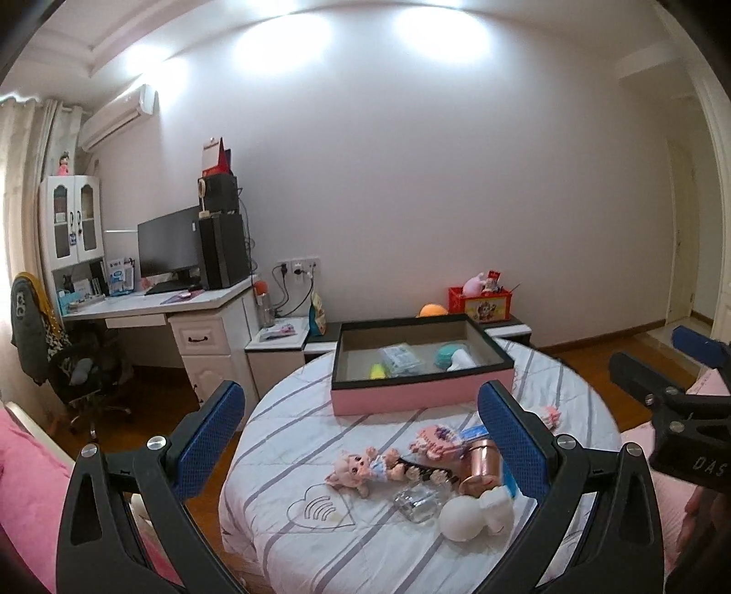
point (x=318, y=258)–the monitor at (x=169, y=242) distance (cm): 92
d(point (x=364, y=442), the doll at (x=360, y=470)) (cm): 8
point (x=288, y=244) camera distance (cm): 154
